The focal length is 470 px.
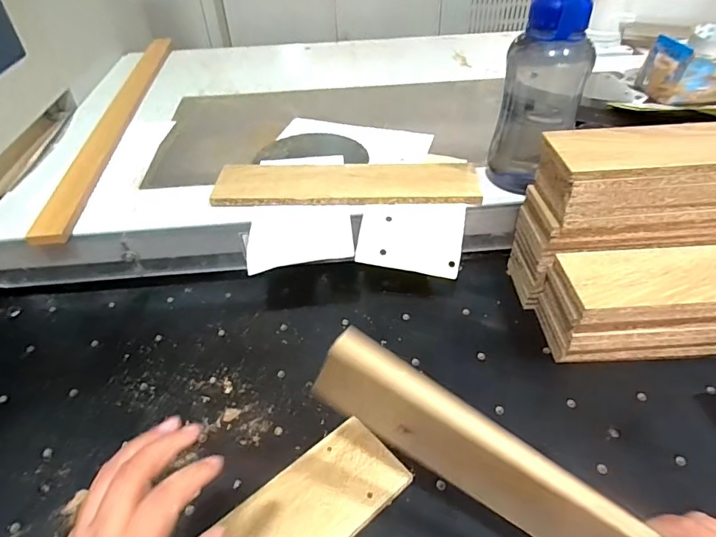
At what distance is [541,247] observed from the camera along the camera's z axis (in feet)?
1.843

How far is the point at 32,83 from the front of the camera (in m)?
0.754

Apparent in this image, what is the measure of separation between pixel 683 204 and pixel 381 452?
42.3 centimetres

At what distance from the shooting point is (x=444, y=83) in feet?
3.077

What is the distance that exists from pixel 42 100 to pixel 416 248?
0.672 metres

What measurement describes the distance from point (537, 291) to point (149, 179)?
570mm

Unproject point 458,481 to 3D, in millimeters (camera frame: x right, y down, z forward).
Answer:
(78, 165, 366)

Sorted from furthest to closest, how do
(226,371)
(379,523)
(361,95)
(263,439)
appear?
(361,95), (226,371), (263,439), (379,523)

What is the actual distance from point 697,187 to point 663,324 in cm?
15.1

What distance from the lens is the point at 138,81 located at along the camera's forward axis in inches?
37.06

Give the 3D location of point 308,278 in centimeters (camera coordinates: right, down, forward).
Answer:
(-7.1, 1.5, 68.2)

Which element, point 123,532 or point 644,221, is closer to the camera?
point 123,532

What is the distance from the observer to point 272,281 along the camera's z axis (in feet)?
2.235

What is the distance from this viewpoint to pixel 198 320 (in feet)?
2.085

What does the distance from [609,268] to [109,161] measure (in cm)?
71.1

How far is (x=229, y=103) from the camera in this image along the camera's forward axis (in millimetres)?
873

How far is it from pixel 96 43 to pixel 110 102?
0.638ft

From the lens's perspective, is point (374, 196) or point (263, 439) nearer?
point (263, 439)

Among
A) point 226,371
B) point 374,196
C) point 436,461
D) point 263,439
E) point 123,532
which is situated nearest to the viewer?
point 123,532

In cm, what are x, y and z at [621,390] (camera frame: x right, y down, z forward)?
(30.4, 14.1, 54.1)

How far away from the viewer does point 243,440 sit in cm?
50.9

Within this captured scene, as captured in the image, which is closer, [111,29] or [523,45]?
[523,45]

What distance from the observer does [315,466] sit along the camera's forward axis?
47.2 centimetres
